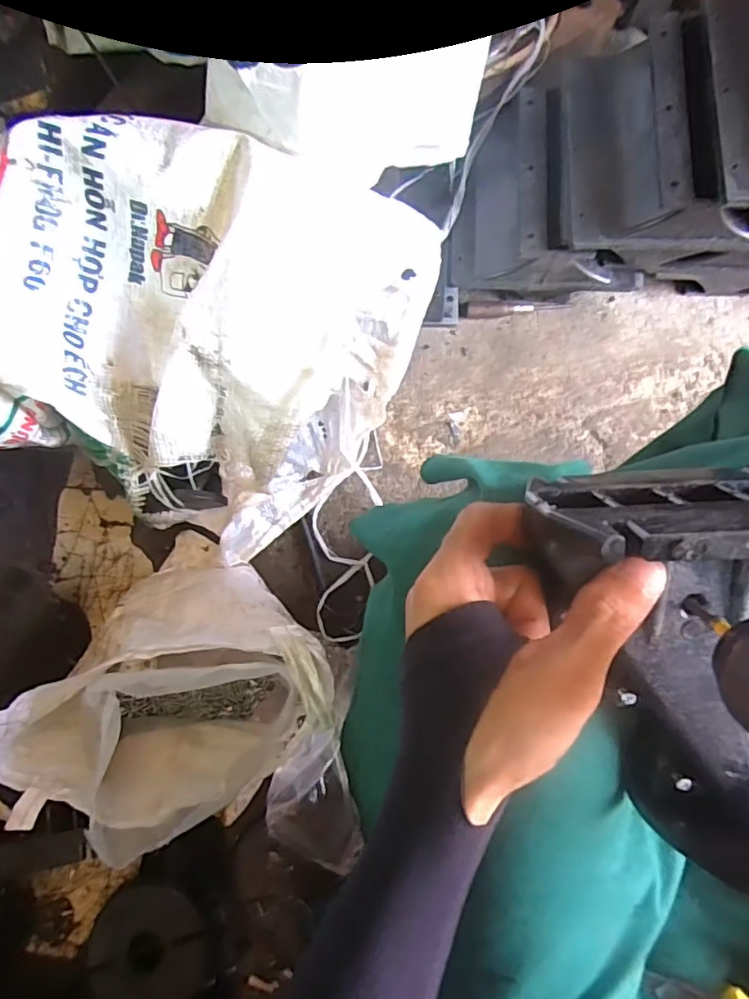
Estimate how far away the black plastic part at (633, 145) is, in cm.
59.8
